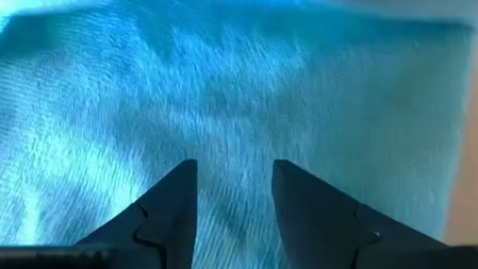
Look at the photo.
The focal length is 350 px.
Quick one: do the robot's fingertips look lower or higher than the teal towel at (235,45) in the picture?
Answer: Lower.
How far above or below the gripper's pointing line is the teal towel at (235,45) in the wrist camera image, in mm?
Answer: 35 millimetres up.
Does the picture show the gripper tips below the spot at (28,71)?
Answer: Yes.
